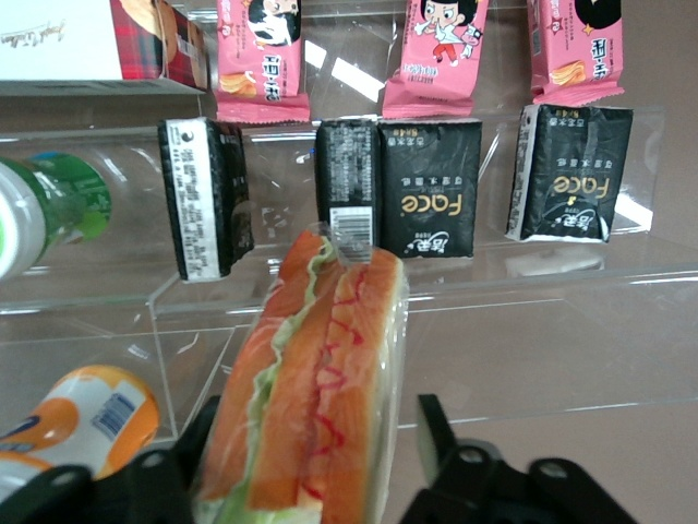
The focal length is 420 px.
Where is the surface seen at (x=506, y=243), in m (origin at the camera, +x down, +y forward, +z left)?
(-0.011, 0.256, -0.093)

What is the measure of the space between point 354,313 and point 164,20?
0.173m

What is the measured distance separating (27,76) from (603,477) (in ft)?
1.822

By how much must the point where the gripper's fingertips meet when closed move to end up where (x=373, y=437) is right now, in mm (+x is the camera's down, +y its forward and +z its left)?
(-4, -37, -15)

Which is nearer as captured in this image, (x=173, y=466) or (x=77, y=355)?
(x=173, y=466)

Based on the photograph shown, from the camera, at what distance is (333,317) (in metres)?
0.150

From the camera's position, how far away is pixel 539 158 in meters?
0.221

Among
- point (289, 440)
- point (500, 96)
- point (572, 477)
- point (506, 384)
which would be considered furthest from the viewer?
point (506, 384)

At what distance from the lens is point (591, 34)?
0.838 feet

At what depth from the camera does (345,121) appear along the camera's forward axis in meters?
0.185

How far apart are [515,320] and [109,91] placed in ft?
1.123

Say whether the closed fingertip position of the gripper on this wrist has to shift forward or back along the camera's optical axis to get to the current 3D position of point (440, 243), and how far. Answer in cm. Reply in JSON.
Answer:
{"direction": "forward", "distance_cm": 7.4}

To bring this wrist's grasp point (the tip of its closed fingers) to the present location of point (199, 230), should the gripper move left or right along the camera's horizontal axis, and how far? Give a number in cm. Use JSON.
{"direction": "left", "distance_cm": 6.2}

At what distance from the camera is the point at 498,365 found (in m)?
0.373

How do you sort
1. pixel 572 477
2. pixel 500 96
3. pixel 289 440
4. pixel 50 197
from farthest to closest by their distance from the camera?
pixel 500 96
pixel 50 197
pixel 289 440
pixel 572 477

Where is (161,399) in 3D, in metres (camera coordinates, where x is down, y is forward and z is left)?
(0.066, 0.203, 0.093)

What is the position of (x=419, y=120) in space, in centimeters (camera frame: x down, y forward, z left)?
(-7.4, 21.9, -3.4)

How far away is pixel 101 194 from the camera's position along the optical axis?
22.8 centimetres

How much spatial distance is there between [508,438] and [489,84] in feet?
1.040

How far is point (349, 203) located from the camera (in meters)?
0.195

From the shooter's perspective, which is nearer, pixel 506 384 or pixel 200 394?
pixel 200 394

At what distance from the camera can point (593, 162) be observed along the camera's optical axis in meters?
0.221

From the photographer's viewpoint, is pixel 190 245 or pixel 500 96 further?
pixel 500 96

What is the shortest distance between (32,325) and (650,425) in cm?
51.5

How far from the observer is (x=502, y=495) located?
0.308 feet

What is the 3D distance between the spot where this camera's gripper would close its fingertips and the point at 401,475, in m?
0.296

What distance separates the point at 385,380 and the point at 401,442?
292 mm
